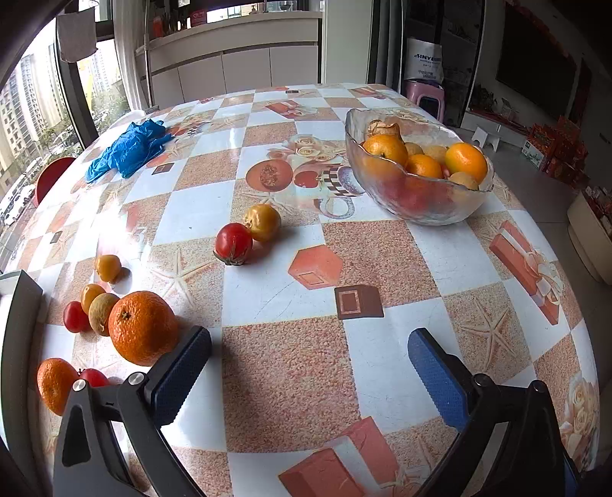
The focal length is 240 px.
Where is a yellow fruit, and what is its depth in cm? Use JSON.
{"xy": [263, 222], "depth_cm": 13.6}
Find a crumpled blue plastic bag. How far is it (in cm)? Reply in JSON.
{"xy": [128, 149], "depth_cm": 21.5}
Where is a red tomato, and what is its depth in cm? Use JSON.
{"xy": [233, 243], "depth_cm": 12.8}
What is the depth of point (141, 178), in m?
0.21
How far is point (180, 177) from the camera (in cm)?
20.1
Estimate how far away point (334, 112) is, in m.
0.30
